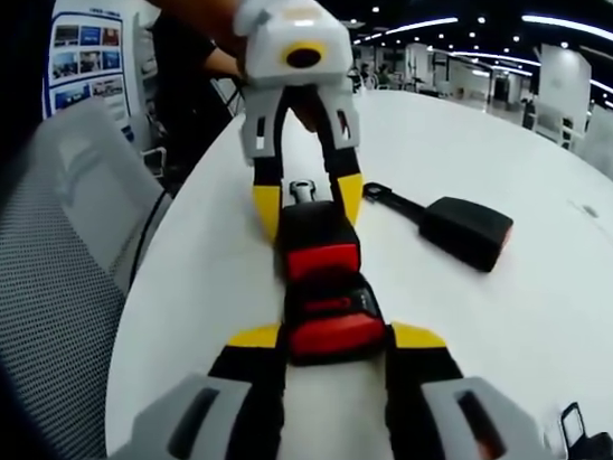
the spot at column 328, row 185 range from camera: 27 cm.
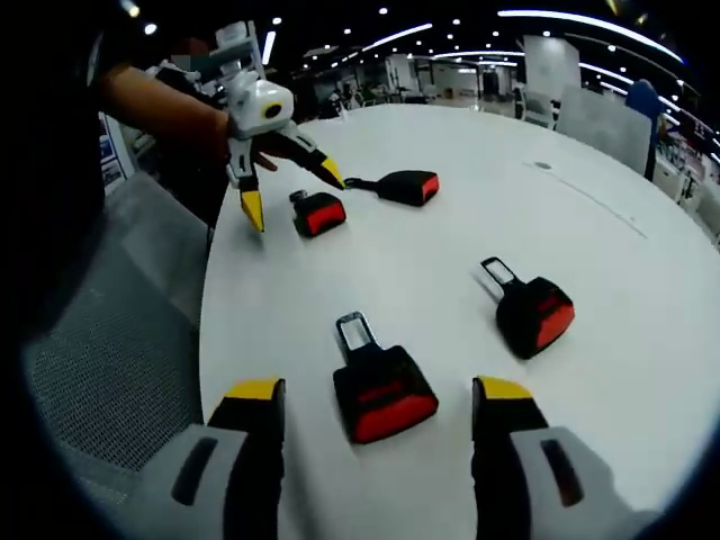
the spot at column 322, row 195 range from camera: 29 cm.
